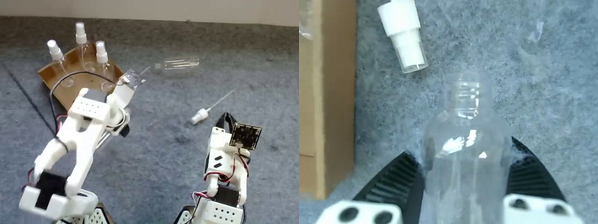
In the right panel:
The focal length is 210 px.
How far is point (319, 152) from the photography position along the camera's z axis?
0.126 meters

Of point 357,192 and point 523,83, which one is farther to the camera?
point 357,192

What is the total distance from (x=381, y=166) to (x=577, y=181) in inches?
6.26

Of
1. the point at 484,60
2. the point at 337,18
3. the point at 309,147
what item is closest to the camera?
the point at 337,18

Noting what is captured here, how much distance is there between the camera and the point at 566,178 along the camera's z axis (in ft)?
0.540

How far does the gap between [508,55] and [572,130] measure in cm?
7.2

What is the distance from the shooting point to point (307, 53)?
0.529 ft

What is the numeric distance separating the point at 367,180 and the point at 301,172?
52 mm

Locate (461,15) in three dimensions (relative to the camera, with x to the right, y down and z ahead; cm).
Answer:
(0.9, -6.5, 14.2)

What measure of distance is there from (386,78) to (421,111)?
0.037 metres

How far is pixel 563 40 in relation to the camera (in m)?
0.139

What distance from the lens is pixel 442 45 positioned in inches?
5.86

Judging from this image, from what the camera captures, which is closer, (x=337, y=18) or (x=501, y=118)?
(x=337, y=18)

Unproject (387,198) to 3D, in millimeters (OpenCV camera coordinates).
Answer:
(-25, 35, 86)

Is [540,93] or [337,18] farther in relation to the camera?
[540,93]

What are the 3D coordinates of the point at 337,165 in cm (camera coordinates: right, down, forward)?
(-7.7, 3.8, 14.7)

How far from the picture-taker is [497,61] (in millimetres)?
147

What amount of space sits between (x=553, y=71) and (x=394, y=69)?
0.112m

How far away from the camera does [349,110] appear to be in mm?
158

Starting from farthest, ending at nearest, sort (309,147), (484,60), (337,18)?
(309,147), (484,60), (337,18)

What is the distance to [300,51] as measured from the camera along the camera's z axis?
0.162 meters

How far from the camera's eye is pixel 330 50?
0.398ft
